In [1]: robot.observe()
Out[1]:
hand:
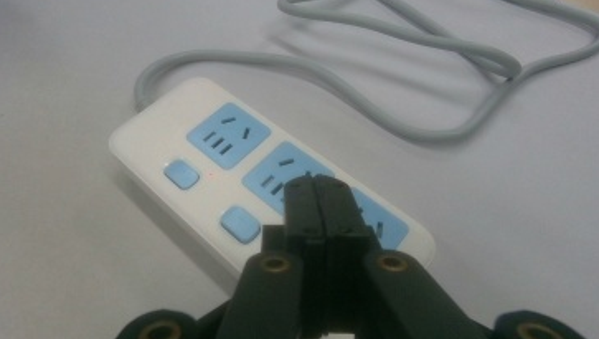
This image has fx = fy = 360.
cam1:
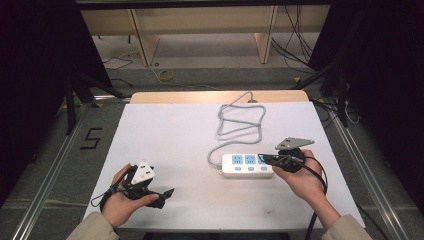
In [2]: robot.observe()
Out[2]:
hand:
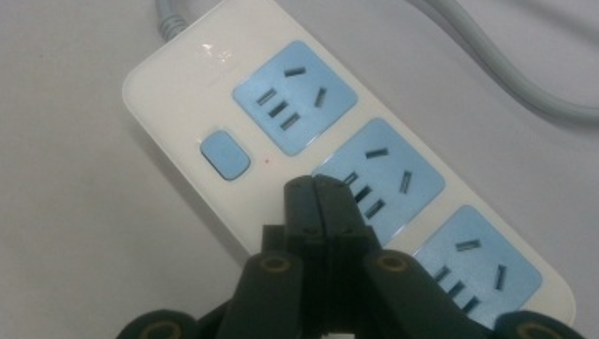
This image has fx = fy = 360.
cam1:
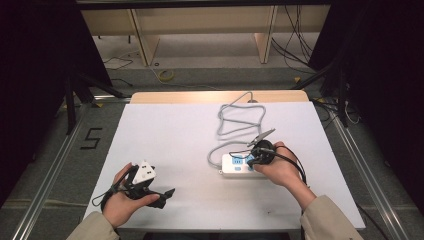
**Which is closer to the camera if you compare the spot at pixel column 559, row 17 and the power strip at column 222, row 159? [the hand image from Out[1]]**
Pretty sure it's the power strip at column 222, row 159.

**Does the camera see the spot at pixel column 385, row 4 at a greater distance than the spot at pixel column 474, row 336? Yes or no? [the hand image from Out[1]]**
yes

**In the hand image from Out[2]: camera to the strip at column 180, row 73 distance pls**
I'd estimate 133 millimeters.

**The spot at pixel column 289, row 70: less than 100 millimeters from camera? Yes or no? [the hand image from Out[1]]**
no

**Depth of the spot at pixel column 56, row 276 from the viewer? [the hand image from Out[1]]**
It's about 175 millimeters away.

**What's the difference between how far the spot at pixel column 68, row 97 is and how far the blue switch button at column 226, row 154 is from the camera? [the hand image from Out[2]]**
That's about 36 millimeters.

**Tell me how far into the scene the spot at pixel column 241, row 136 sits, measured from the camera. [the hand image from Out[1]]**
Roughly 190 millimeters.

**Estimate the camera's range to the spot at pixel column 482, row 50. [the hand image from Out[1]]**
227 millimeters.

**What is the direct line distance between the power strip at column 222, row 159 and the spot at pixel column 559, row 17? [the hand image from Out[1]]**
Around 303 millimeters, point to point.

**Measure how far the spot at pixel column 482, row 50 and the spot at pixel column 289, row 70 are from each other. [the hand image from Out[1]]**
About 124 millimeters apart.

